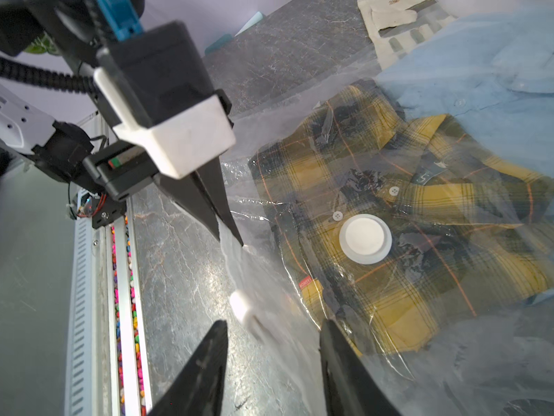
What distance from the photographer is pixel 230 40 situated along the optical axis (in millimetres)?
653

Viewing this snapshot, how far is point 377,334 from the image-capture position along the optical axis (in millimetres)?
235

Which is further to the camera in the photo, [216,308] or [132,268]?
[132,268]

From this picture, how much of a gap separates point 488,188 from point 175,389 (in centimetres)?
31.2

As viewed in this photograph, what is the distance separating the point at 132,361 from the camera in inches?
12.61

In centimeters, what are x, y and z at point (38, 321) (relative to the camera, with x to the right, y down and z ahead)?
(-41.8, 18.5, 39.5)

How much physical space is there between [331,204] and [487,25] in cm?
32.2

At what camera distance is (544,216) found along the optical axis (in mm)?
226

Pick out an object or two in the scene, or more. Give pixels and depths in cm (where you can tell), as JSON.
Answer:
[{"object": "white slider clip", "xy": [240, 306]}, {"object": "round white valve", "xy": [364, 239], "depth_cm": 27.2}, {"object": "folded plaid shirt", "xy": [440, 201], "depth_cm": 25.8}]

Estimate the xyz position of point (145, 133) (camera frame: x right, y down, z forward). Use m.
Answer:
(-0.046, -0.024, 0.079)

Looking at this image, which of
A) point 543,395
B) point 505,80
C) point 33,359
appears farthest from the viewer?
point 33,359

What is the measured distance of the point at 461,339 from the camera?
218 mm

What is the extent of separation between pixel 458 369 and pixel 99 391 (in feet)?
1.41

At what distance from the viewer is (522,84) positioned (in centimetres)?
27.9

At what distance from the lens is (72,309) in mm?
386

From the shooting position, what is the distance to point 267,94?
481 mm

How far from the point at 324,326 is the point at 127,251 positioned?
0.43 m

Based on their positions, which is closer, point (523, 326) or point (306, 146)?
point (523, 326)
